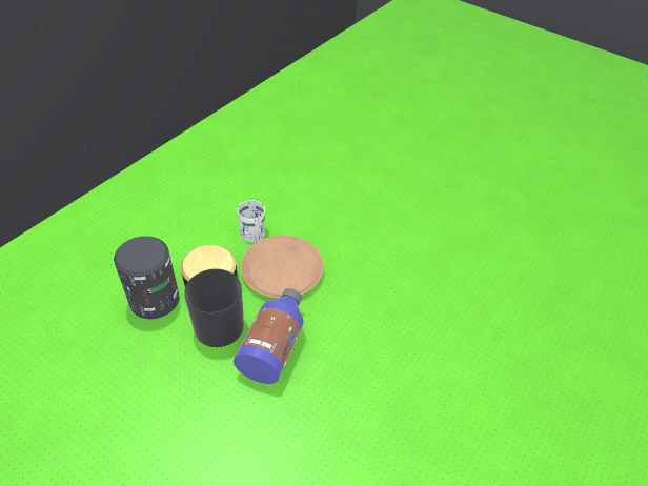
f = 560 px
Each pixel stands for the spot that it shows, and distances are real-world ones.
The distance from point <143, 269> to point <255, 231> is 8.8 inches.
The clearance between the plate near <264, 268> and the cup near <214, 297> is 1.5 inches.
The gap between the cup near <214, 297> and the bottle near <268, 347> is 0.7 inches.
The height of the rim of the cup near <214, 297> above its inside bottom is 3.1 inches.
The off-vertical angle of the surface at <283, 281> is 90 deg.
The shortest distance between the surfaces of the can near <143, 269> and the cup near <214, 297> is 1.4 inches.
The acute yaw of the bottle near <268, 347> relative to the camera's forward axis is 16 deg.
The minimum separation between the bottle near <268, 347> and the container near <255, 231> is 5.6 inches.
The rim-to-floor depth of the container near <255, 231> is 2.0 inches.
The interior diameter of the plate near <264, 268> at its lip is 5.1 inches.
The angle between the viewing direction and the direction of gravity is 43 deg.
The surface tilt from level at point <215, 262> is 0 deg.
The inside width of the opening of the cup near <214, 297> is 2.9 inches.
